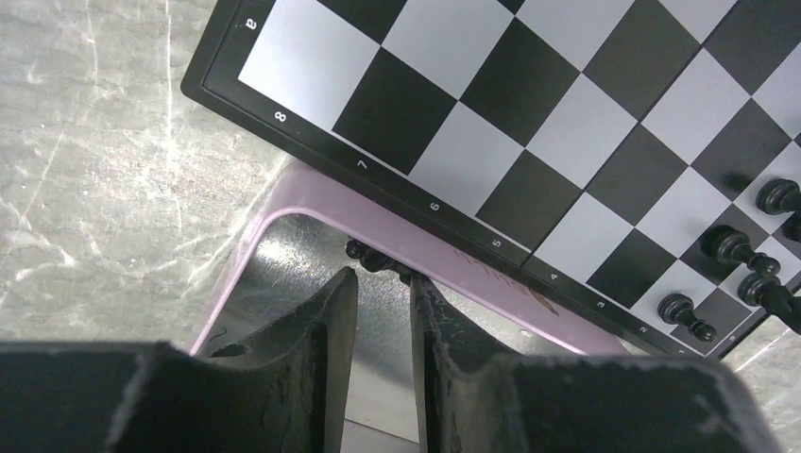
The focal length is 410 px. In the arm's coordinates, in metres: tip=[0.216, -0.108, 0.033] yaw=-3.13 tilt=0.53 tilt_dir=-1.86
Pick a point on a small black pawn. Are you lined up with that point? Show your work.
Small black pawn: pixel (676, 313)
Where the gripper would land: (380, 268)
Error right in the picture ~ 0.137 m
Error up in the picture ~ -0.034 m
Picture right, in the arm's axes = (cos(yaw), sin(yaw)) = (cos(-3.13), sin(-3.13)) = (-1.000, -0.012)
Picture up, in the arm's axes = (-sin(yaw), cos(yaw)) = (0.012, -1.000)
Move = error right * picture right + error up * picture up = 0.137 * (-1.000, -0.012) + (-0.034) * (0.012, -1.000) = (-0.137, 0.032) m
New position = tip + move = (0.216, -0.108) + (-0.137, 0.032) = (0.079, -0.076) m
Length of the move = sqrt((-0.137)**2 + 0.032**2) = 0.141 m
Lined up (within 0.02 m)? 0.141 >= 0.02, so no
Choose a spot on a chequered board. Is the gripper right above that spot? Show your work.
Chequered board: pixel (590, 120)
Where the gripper would land: (380, 268)
Error right in the picture ~ 0.079 m
Error up in the picture ~ 0.053 m
Picture right, in the arm's axes = (cos(yaw), sin(yaw)) = (cos(-3.13), sin(-3.13)) = (-1.000, -0.012)
Picture up, in the arm's axes = (-sin(yaw), cos(yaw)) = (0.012, -1.000)
Move = error right * picture right + error up * picture up = 0.079 * (-1.000, -0.012) + 0.053 * (0.012, -1.000) = (-0.078, -0.054) m
New position = tip + move = (0.216, -0.108) + (-0.078, -0.054) = (0.138, -0.162) m
Length of the move = sqrt((-0.078)**2 + (-0.054)**2) = 0.095 m
Lined up (within 0.02 m)? 0.095 >= 0.02, so no
